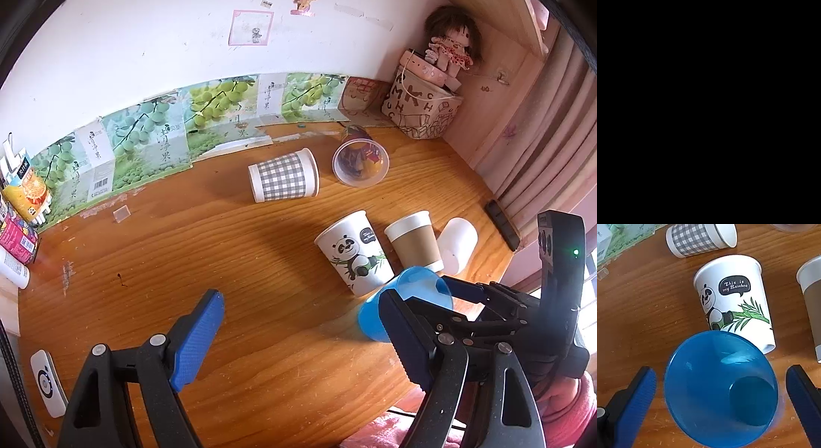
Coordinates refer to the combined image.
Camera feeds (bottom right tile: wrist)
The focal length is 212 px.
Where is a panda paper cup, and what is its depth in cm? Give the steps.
Pixel: (736, 300)
Endpoints: (704, 312), (766, 301)
Size in the image = sqrt((766 - 704)^2 + (312 - 301)^2) = 63 px
Physical size ≈ 5.7 cm
Depth = focal length * physical size / size in the image = 212 * 5.7 / 63 = 19.2 cm
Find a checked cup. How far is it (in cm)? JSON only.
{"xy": [702, 231], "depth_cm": 25.4}
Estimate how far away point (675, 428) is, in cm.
20.2
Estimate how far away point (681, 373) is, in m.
0.128
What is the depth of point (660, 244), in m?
0.365
